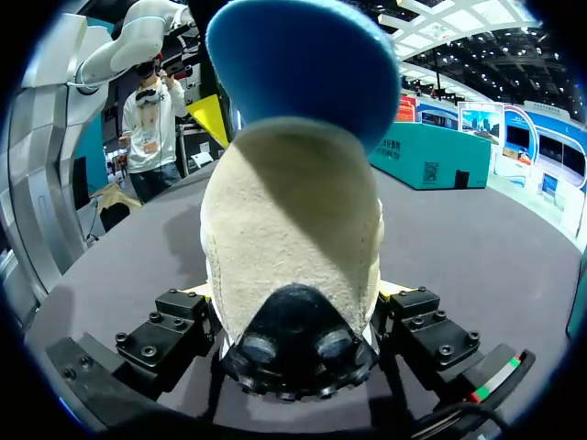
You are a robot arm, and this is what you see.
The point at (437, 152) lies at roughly 316 millimeters from the camera.
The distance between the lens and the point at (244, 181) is 62 millimeters.
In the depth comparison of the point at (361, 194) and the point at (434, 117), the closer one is the point at (361, 194).
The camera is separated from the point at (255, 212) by 61 millimeters.
